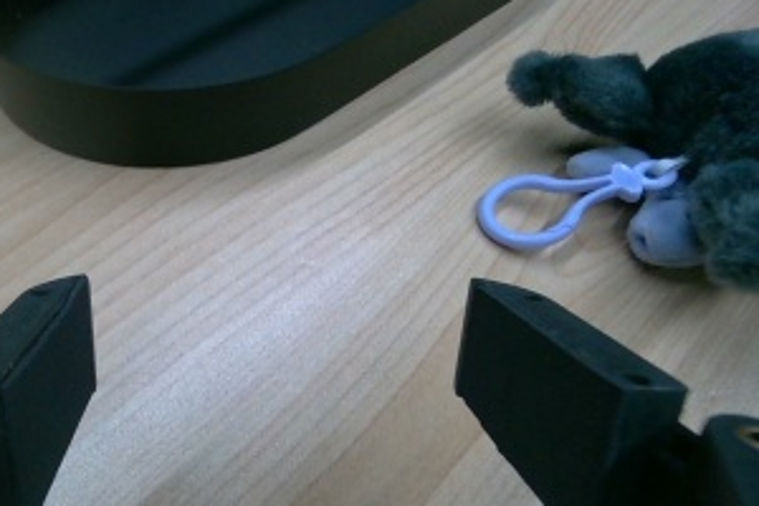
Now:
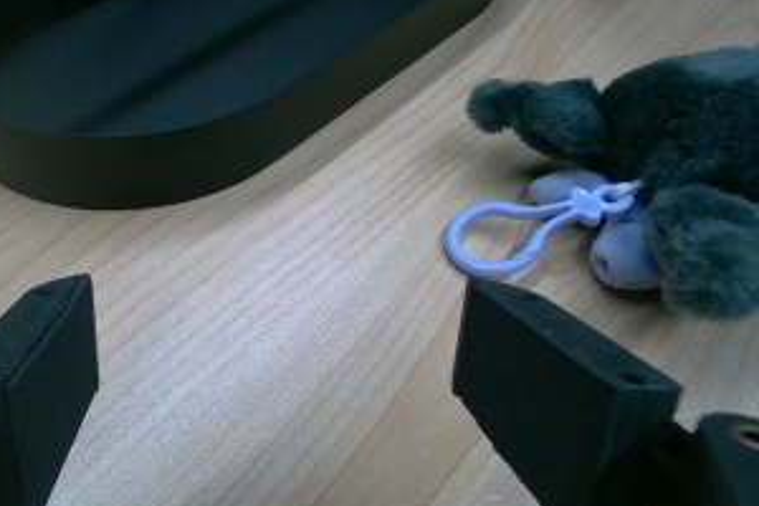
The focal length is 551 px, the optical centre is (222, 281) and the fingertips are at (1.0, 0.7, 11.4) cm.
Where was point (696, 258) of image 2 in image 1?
[744, 229]
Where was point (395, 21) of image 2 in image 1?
out of view
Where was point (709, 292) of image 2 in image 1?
[756, 263]
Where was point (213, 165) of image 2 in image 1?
[245, 128]
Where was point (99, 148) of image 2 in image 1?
[132, 103]
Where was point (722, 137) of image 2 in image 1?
out of view
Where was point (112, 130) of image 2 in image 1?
[147, 84]
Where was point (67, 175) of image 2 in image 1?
[98, 131]
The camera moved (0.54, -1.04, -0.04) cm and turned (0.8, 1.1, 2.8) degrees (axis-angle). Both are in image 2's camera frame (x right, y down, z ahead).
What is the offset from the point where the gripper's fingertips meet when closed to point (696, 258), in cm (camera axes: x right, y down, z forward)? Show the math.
Match in image 1: (744, 229)
Lens distortion: small
With the camera's turn undone = (744, 229) rotated by (-0.8, -1.1, -2.8) degrees = (721, 213)
Disparity in y = 213 - 258 = -45 px
Pixels from centre = 213 - 281 = -68 px
Depth = (focal length × move down - pixels from centre × move ahead) / disparity = (551 × (-1.04) - (-68) × (-0.04)) / (-45) = (-573.04 - 2.72) / (-45) = -575.76 / (-45) = 12.8 cm
Right of the camera = (x - centre x) × depth / focal length = (696 - 222) × 12.8 / 551 = 11.0 cm
Down from the camera = (y - centre y) × depth / focal length = (258 - 281) × 12.8 / 551 = -0.5 cm
Offset = (right, down, depth) - fingertips = (11.0, -0.5, 12.8) - (1.0, 0.7, 11.4) = (10.0, -1.2, 1.4) cm
Between the fingers? no
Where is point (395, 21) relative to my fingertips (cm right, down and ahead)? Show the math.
Match in image 1: out of view, so can't triangulate
Depth ≈ 20.7 cm
Right of the camera ≈ 6.6 cm
Down from the camera ≈ -9.9 cm
Offset = (right, down, depth) - fingertips = (6.6, -9.9, 20.7) - (1.0, 0.7, 11.4) = (5.6, -10.6, 9.3) cm
Between the fingers? no
